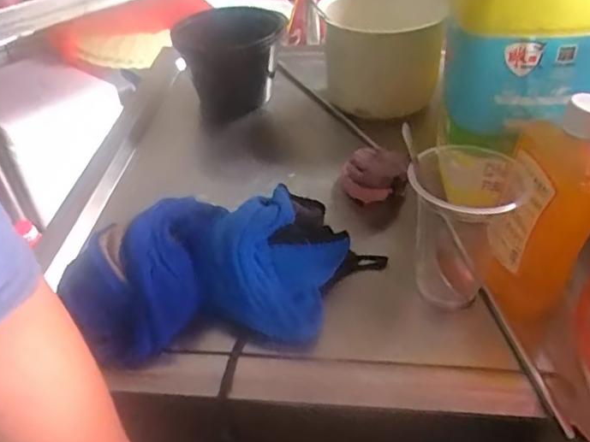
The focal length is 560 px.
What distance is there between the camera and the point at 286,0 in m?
1.823

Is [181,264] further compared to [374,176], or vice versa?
[374,176]

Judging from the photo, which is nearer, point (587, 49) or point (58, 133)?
point (587, 49)

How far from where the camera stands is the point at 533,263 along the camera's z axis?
44.6 centimetres

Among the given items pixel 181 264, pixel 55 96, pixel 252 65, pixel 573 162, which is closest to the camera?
pixel 573 162

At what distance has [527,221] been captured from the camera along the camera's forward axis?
1.401ft

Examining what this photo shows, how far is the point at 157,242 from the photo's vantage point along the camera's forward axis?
0.470 metres

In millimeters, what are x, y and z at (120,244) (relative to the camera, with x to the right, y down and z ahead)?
(-144, 20, 463)

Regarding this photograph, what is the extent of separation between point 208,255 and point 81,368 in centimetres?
14.8

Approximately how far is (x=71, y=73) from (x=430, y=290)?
4.665 ft

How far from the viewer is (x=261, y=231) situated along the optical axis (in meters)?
0.476

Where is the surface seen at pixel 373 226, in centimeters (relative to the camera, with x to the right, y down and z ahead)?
(8.5, 0.6, 60.8)

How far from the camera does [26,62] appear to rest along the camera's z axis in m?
1.635

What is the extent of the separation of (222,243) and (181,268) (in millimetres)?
39

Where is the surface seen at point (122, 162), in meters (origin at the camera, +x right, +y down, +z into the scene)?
(-0.204, -0.069, 0.664)

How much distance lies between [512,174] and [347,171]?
202 millimetres

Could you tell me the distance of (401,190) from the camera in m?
0.585

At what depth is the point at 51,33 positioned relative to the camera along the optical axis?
1.584 meters

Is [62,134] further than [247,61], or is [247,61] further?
[62,134]

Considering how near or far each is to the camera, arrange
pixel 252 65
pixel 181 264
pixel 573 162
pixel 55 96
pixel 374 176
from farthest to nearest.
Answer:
pixel 55 96 → pixel 252 65 → pixel 374 176 → pixel 181 264 → pixel 573 162

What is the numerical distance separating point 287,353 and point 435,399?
0.378 feet

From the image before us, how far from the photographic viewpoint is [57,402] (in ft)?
1.092

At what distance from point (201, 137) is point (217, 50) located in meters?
0.138
